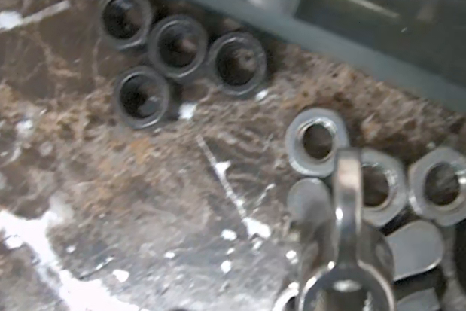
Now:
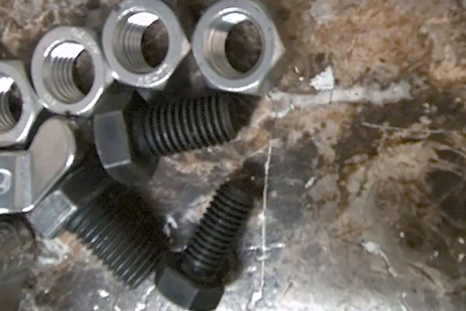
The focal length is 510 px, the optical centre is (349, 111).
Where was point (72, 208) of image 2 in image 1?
[435, 307]
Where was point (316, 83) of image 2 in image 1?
out of view
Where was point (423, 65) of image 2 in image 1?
out of view
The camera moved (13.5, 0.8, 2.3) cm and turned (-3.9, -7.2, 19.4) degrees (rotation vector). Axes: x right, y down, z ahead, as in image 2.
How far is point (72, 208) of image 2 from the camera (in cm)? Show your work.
Match in image 1: (435, 307)
Lens distortion: small, but non-square pixels can throw off triangulation
Estimated depth ≈ 13.4 cm
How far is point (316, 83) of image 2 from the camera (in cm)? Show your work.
Match in image 1: out of view, so can't triangulate
Estimated depth ≈ 14.3 cm
